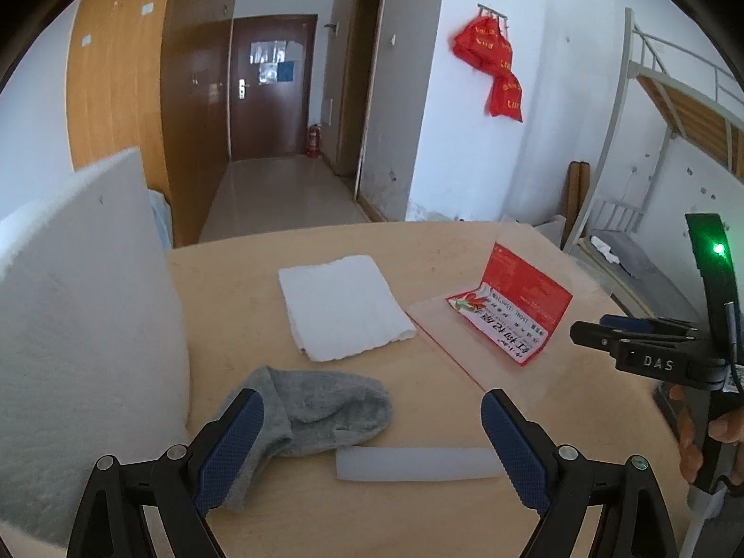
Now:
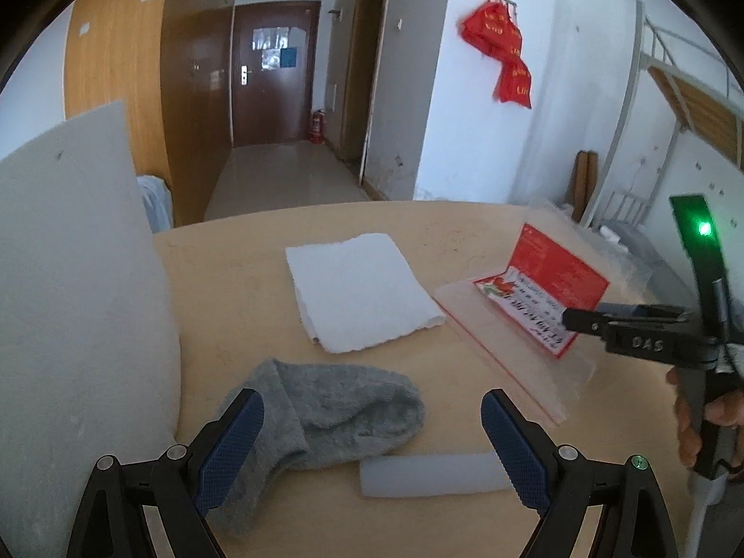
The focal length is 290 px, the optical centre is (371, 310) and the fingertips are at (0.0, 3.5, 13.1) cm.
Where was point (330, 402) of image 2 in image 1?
[313, 401]
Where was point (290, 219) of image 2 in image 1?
[283, 242]
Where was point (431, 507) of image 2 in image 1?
[396, 491]
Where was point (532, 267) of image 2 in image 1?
[503, 284]
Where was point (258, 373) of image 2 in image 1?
[253, 378]
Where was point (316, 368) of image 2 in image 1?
[303, 373]
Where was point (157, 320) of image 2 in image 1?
[168, 331]
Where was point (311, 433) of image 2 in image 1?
[297, 427]
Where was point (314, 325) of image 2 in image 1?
[302, 338]
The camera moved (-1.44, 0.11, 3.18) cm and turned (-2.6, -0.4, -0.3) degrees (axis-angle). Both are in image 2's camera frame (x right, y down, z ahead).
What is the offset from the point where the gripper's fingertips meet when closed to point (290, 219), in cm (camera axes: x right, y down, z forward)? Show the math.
In image 1: (283, 242)
Lens distortion: small
With the camera's turn undone = (283, 242) rotated by (2.6, 0.4, 0.3) degrees = (285, 228)
Disparity in y = 228 - 219 = 9 px, too small to triangulate
Depth ~ 28.9 cm
Right of the camera ~ -8.6 cm
Down from the camera ~ -9.7 cm
Offset = (right, down, depth) - fingertips = (-8.6, -9.7, 28.9) - (0.0, 3.5, 13.1) = (-8.6, -13.2, 15.8) cm
Would the fingertips close on that exact spot? no
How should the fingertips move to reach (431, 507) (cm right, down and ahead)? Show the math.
In image 1: (396, 491)
Lens distortion: too large to triangulate
Depth ~ 11.9 cm
Right of the camera ~ 3.0 cm
Down from the camera ~ 9.8 cm
Offset = (right, down, depth) - fingertips = (3.0, 9.8, 11.9) - (0.0, 3.5, 13.1) = (3.0, 6.3, -1.2) cm
Would the fingertips close on that exact spot? no
